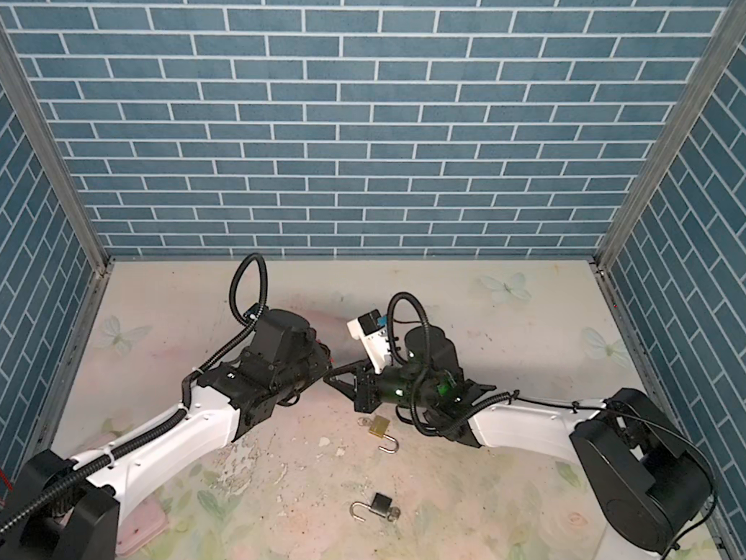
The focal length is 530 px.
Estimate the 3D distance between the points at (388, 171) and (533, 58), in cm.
32.5
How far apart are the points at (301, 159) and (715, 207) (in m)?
0.754
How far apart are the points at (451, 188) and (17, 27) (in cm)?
83.6
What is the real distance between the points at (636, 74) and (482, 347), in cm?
56.6
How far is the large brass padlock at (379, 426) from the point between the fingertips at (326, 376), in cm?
16.6
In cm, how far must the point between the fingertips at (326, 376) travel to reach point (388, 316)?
16.3
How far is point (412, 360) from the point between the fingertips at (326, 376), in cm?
18.6
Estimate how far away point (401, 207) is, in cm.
116.2
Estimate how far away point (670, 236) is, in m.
1.052
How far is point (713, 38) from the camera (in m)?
0.888
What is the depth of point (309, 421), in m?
0.977
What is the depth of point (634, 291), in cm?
117.7
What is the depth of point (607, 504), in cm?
51.2
